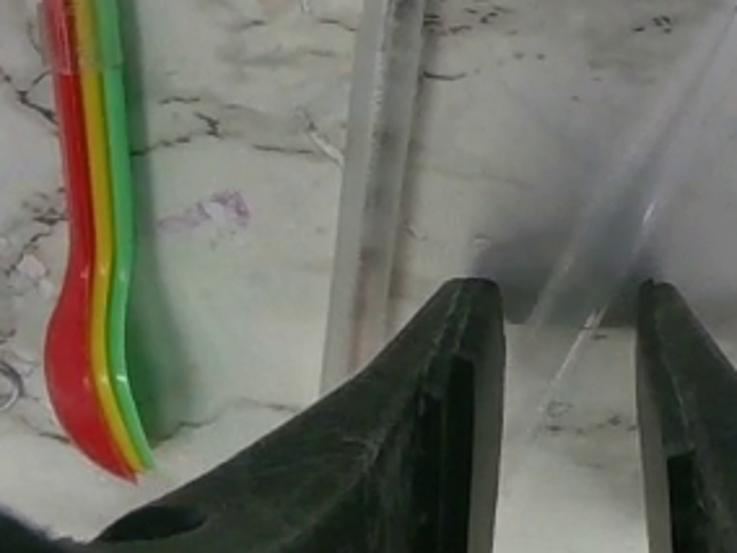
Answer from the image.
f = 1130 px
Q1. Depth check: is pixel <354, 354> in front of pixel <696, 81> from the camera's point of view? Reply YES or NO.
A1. NO

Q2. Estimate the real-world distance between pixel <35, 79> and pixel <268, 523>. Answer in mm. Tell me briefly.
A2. Somewhere around 96 millimetres.

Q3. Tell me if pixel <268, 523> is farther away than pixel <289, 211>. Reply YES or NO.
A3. NO

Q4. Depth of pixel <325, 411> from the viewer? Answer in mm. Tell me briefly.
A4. About 104 millimetres from the camera.

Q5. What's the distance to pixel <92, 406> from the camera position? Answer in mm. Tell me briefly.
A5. Looks like 173 millimetres.

